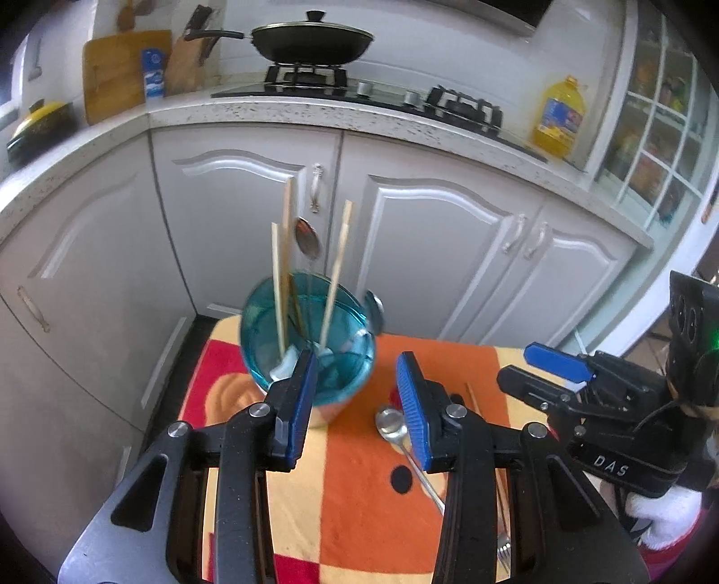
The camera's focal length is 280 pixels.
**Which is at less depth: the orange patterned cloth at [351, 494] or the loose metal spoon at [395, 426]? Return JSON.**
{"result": "orange patterned cloth"}

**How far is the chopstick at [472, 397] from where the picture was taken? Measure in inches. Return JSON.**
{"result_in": 13.6}

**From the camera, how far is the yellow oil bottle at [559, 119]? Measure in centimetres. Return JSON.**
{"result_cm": 62.3}

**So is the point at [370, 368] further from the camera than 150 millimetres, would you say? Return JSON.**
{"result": true}

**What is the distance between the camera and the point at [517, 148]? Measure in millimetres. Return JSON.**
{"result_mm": 457}

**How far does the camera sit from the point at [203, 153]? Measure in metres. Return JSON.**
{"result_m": 0.467}

